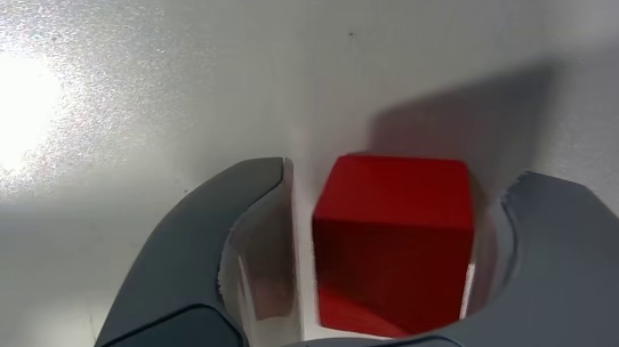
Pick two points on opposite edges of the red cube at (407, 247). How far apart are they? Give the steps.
Real span: about 3.6 cm
Edge pixels: (315, 241), (471, 252)
Apparent span = sqrt((471 - 315)^2 + (252 - 241)^2) = 156 px
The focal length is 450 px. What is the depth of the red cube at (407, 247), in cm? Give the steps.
Depth = focal length * real span / apparent span = 450 * 3.6 / 156 = 10.4 cm
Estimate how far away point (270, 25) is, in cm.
13.0
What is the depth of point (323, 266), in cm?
11.4
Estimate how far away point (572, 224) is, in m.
0.079
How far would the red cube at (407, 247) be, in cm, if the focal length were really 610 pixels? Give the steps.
Depth = focal length * real span / apparent span = 610 * 3.6 / 156 = 14.1 cm
